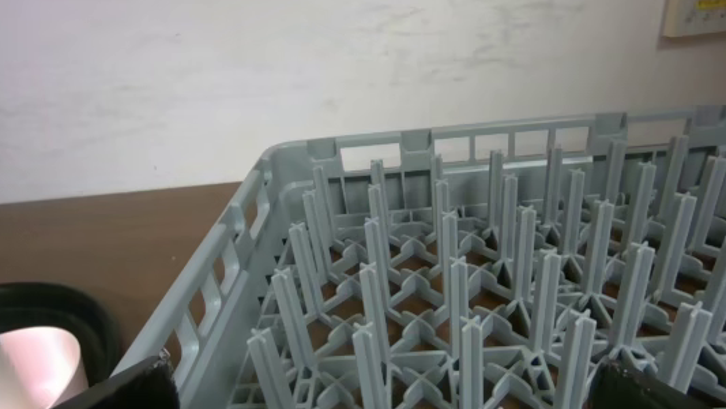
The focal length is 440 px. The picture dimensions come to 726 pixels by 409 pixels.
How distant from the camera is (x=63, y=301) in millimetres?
414

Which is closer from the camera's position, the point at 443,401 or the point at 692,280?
the point at 443,401

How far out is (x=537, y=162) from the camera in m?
0.44

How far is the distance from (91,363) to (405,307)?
0.25m

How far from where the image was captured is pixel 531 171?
0.43 m

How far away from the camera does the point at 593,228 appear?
1.035 feet

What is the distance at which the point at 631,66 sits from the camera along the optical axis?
1.770ft

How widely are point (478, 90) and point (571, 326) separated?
0.41m

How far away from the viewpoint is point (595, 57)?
0.54 meters

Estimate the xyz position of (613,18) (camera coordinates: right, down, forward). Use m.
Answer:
(0.300, -0.223, 0.518)

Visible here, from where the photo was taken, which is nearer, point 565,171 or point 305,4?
point 565,171

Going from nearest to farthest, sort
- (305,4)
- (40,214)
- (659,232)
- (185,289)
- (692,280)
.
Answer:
(185,289)
(692,280)
(659,232)
(305,4)
(40,214)

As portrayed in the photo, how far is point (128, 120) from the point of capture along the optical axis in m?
0.61

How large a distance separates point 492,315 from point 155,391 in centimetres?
26.6

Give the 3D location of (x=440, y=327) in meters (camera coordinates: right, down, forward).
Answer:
(0.058, 0.092, 0.324)

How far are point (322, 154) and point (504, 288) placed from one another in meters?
0.22

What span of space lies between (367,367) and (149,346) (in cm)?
10.7

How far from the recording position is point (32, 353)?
0.997 ft

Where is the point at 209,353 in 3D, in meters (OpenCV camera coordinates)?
(-0.091, 0.089, 0.264)

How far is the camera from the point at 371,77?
568 mm

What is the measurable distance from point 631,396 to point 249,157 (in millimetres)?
594

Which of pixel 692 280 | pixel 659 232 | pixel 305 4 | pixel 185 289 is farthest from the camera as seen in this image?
pixel 305 4

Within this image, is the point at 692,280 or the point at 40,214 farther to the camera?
the point at 40,214
